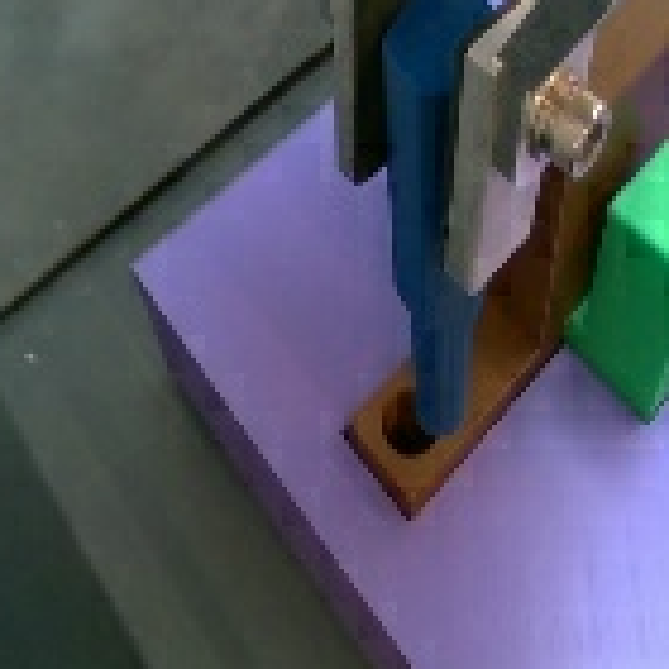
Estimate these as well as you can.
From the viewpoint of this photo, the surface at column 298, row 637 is 276 mm away.
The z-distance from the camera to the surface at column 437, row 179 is 140 mm.
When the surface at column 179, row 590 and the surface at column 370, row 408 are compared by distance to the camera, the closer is the surface at column 370, row 408.
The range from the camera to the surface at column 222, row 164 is 394 mm.
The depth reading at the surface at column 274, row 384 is 263 mm.
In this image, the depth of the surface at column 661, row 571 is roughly 218 mm.
